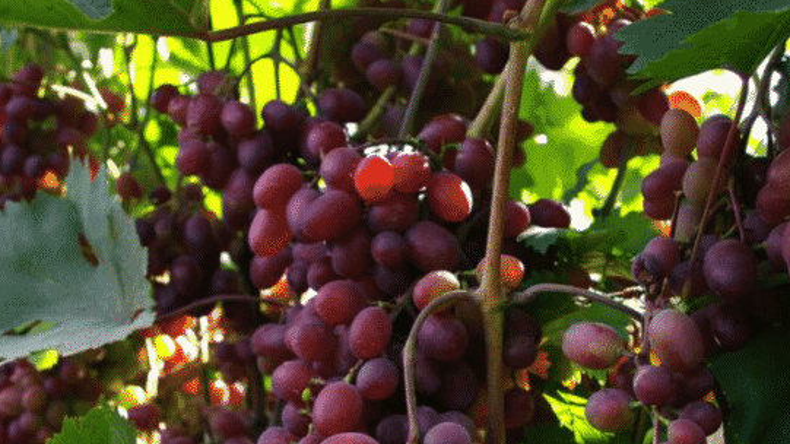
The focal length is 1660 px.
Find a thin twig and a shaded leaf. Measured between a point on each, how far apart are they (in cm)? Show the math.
Thin twig: at (365, 13), depth ≈ 61.4 cm
Shaded leaf: at (51, 272), depth ≈ 86.4 cm
Difference across the image ≈ 20.2 cm
Depth difference = 86.4 - 61.4 = 25.0 cm
Total distance = √(difference across the image² + depth difference²) = √(20.2² + 25.0²) = 32.1 cm
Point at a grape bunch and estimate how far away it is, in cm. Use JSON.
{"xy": [28, 411], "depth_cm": 98.1}
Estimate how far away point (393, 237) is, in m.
0.678
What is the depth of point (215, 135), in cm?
80.0
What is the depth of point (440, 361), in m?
0.667
